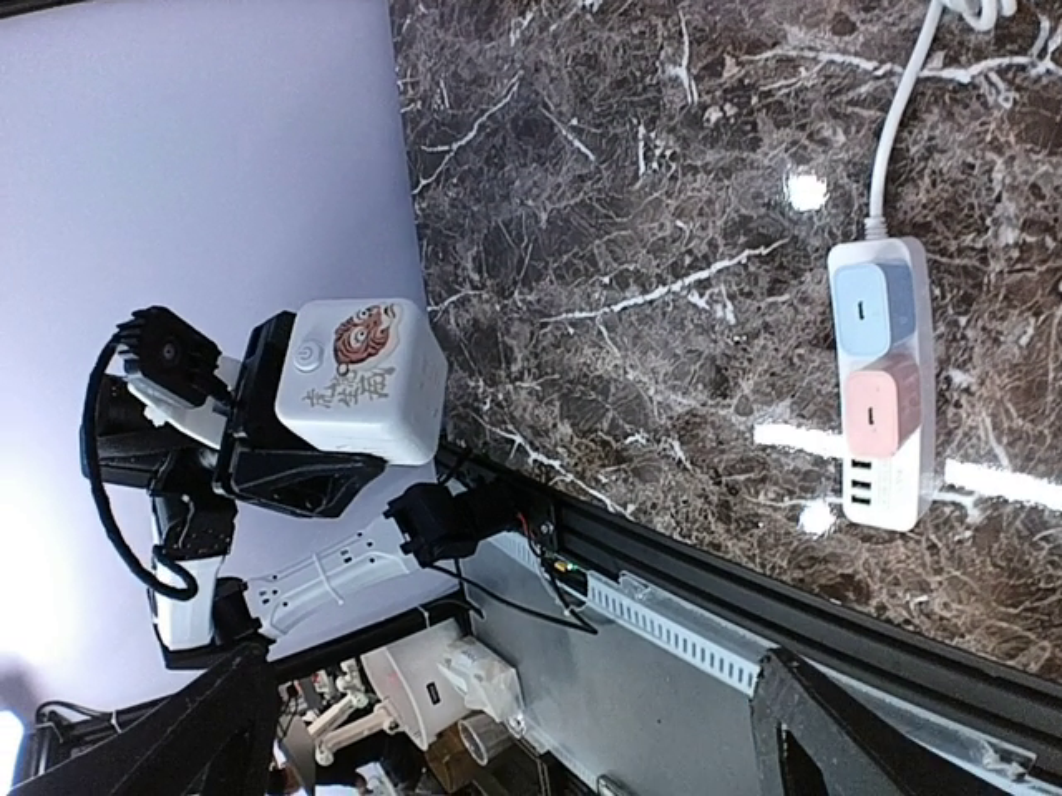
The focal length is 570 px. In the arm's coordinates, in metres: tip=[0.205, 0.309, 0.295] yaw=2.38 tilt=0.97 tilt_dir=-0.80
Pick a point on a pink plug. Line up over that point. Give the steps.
Pink plug: at (883, 398)
Going straight down, the gripper lands at: (957, 370)
Offset right in the picture ≈ -0.019 m
Offset up in the picture ≈ -0.005 m
Picture right, in the arm's axes = (cos(yaw), sin(yaw)) = (cos(2.38), sin(2.38)) = (-0.724, 0.690)
Picture up, in the arm's axes = (-sin(yaw), cos(yaw)) = (-0.690, -0.724)
Move = offset right × picture right + offset up × picture up = -0.019 × (-0.724, 0.690) + (-0.005) × (-0.690, -0.724) = (0.017, -0.009) m
Goal = tip + move = (0.205, 0.309) + (0.017, -0.009) = (0.222, 0.300) m
Distance to move = √(0.017² + (-0.009)²) = 0.019 m
Lined up before moving (within 0.02 m)? 0.019 < 0.02, so yes
